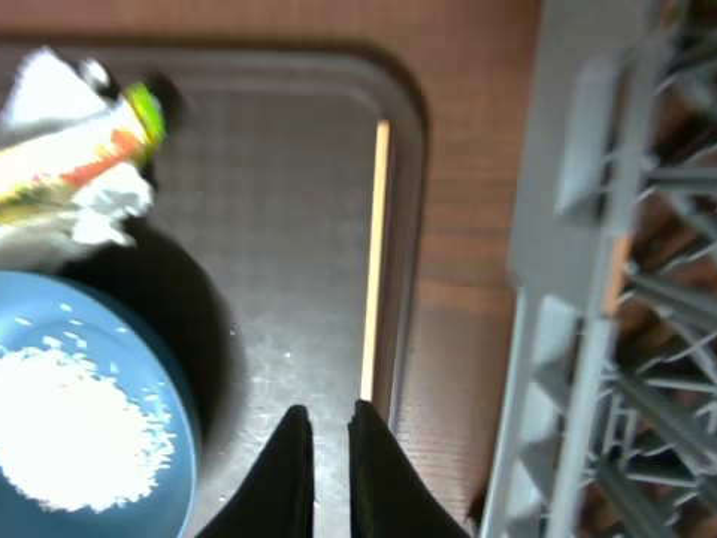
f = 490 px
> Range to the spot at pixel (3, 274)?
24.0 cm
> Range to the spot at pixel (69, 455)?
30.7 cm
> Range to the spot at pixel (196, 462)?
26.3 cm
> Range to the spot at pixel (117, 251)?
28.5 cm
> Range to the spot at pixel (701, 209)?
25.9 cm
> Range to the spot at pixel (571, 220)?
20.2 cm
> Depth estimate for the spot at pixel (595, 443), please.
28.0 cm
